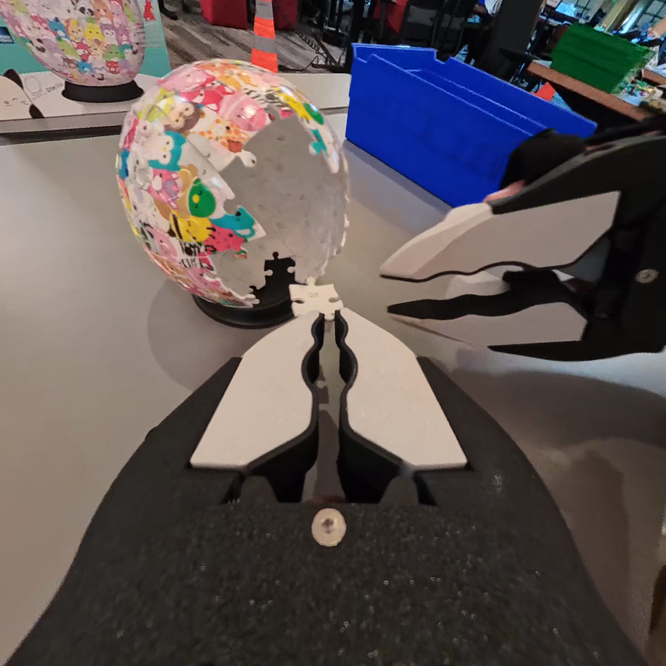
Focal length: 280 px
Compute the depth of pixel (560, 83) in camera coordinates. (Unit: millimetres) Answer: 1140 millimetres.
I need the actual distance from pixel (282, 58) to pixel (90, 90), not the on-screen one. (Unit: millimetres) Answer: 3651 millimetres.
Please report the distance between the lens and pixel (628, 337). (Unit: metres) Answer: 0.127 metres.
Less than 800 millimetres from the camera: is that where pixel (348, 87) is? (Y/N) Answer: Y.
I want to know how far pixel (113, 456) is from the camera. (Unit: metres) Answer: 0.144 metres.
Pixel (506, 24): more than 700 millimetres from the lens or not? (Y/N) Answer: Y.
